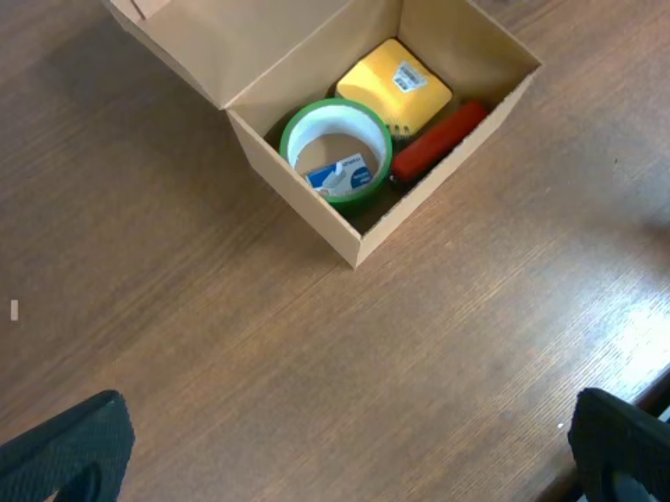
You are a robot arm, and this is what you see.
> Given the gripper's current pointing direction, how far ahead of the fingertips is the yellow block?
Around 36 cm
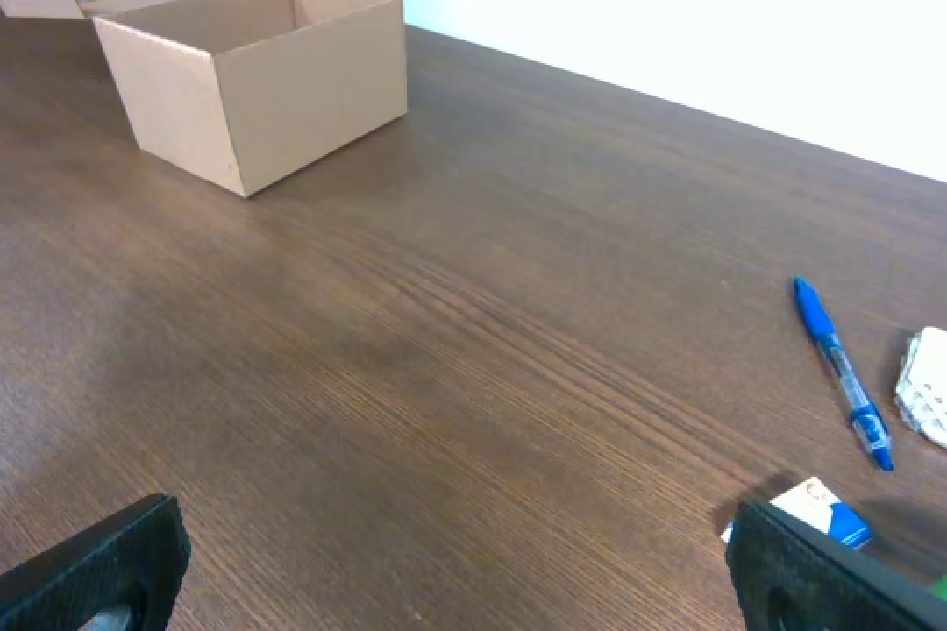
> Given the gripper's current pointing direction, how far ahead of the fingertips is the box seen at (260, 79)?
Around 35 cm
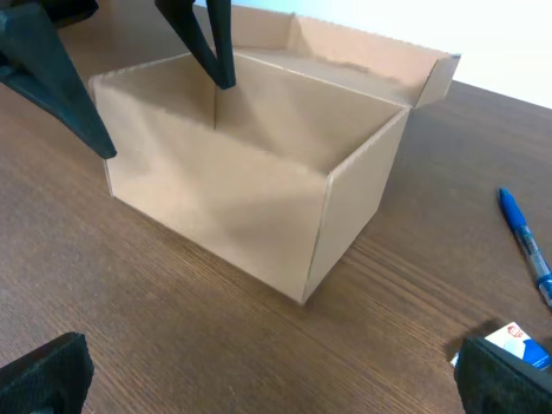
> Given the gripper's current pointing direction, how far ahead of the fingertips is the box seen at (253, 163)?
Around 14 cm
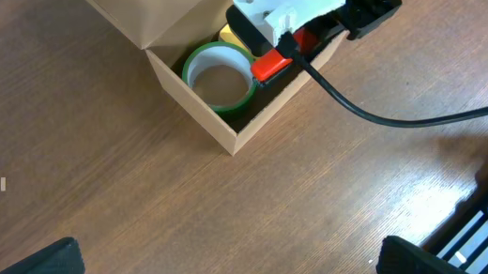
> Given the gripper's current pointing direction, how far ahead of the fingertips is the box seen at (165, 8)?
Around 29 cm
